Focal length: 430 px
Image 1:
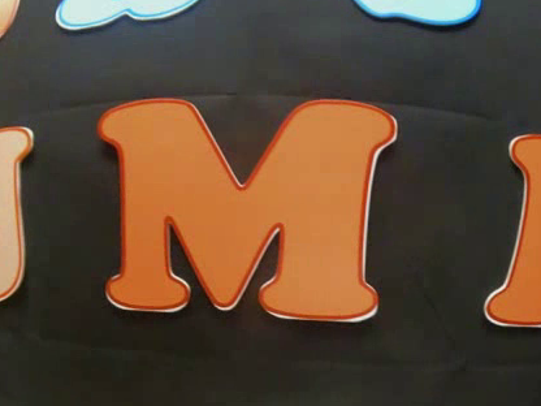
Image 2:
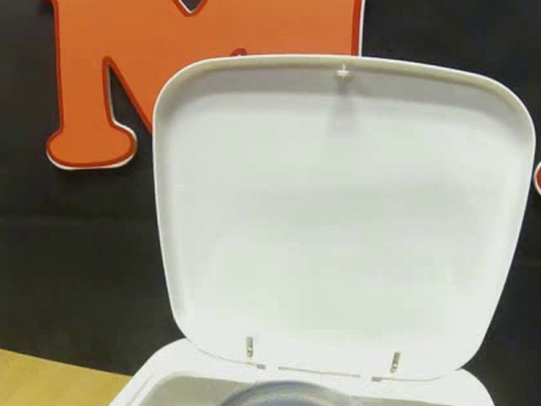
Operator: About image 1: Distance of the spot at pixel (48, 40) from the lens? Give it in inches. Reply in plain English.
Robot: Around 21 inches.
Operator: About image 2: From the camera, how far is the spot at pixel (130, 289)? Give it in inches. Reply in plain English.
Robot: 20 inches.
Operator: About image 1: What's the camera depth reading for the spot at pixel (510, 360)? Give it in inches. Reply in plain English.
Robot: About 20 inches from the camera.
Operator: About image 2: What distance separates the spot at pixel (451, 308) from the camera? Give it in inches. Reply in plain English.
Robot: 8 inches from the camera.
